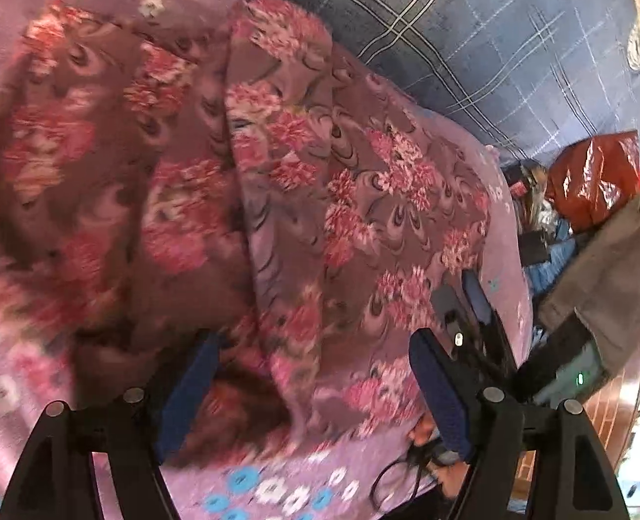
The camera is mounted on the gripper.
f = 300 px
Q1. What's the distance to pixel (195, 369) from the camera position in millimeters? Answer in JSON.
A1. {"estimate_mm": 89}

Q2. Report the point-to-point distance between pixel (129, 340) and pixel (262, 424). Report lengths in millimeters. Answer in JSON.
A2. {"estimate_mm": 68}

Q3. Which of pixel (104, 298) or pixel (295, 475) is the shorter distance from the camera? Answer in JSON.
A3. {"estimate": "pixel (104, 298)"}

Q4. How far does the camera sit from pixel (262, 424) in millimeters? Answer in JSON.
A4. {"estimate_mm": 121}

Q5. What's the z-distance of pixel (129, 340) from the camera in millimeters? Answer in JSON.
A5. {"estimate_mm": 104}

